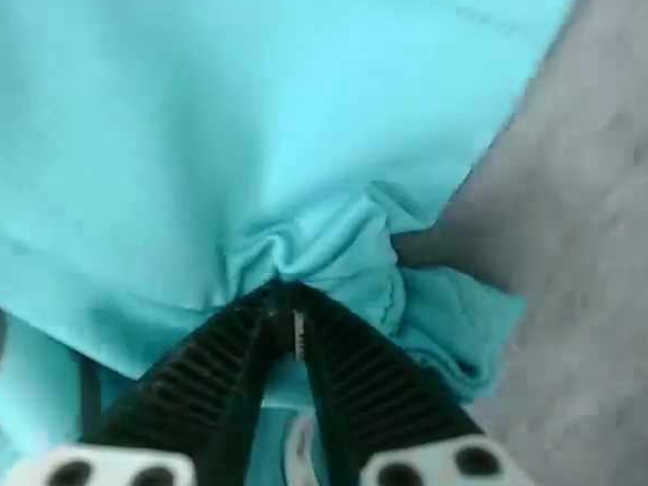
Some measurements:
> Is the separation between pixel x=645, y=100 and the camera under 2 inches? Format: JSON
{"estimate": false}
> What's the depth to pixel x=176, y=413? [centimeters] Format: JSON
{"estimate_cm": 9}
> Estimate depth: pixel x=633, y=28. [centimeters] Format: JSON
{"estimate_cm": 9}
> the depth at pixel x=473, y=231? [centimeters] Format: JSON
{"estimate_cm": 11}
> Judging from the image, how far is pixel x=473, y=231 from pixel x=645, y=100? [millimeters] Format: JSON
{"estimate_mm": 40}
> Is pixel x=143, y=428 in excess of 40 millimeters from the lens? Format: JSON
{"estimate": true}
